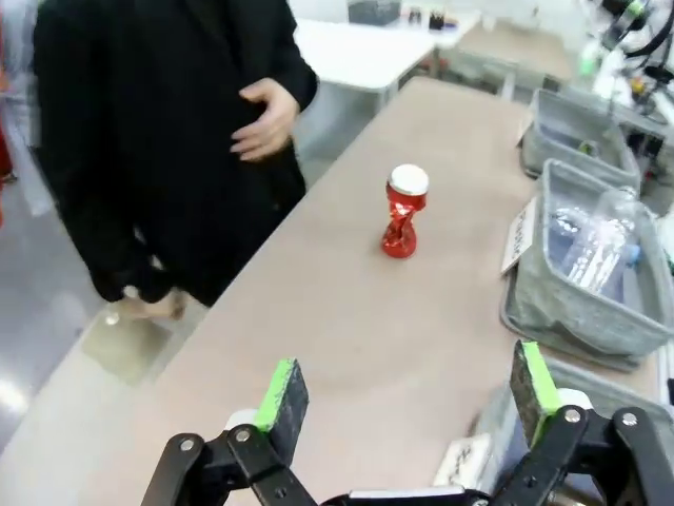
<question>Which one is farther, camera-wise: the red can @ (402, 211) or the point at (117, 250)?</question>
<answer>the point at (117, 250)</answer>
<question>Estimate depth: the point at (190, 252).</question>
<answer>roughly 25 inches</answer>
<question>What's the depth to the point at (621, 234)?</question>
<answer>roughly 17 inches</answer>
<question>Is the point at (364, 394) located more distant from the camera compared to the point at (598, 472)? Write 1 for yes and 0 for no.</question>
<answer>1</answer>
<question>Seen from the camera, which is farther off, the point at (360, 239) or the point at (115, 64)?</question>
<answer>the point at (360, 239)</answer>
